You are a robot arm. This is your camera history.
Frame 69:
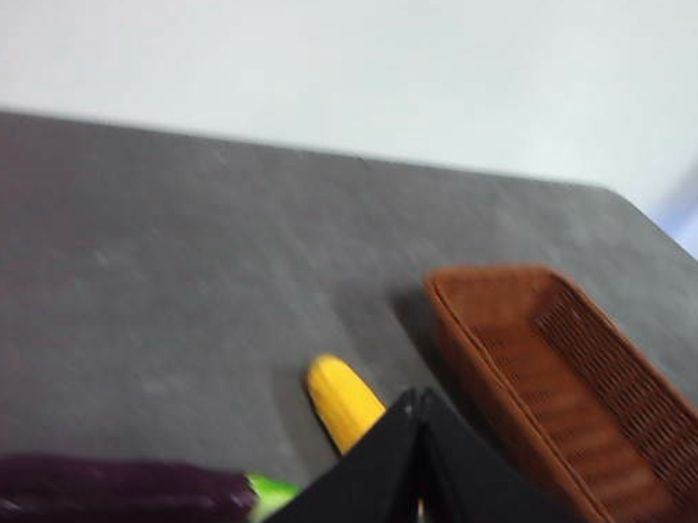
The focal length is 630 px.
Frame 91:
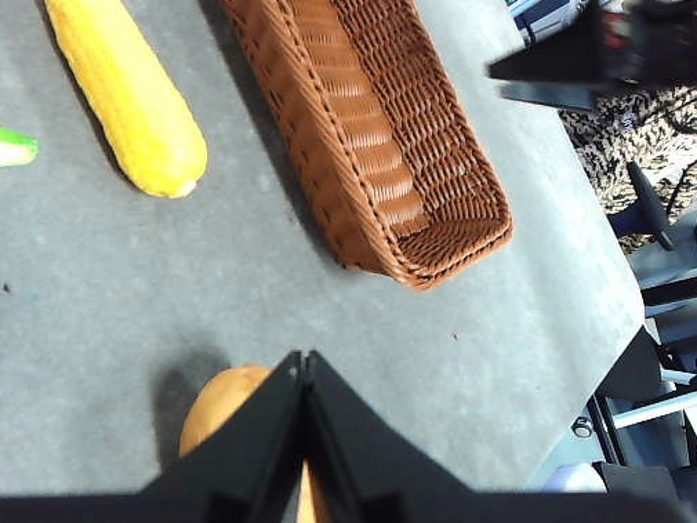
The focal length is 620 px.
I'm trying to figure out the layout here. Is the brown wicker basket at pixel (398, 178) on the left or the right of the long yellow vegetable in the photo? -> right
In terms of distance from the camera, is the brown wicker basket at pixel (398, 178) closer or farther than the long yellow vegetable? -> farther
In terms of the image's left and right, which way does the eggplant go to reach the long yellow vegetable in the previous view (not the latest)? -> right
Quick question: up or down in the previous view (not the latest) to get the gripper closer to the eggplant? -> down
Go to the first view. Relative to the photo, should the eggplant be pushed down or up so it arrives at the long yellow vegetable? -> up
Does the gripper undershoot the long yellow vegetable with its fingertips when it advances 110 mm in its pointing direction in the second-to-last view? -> yes
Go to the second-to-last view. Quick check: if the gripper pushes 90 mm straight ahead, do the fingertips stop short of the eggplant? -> yes
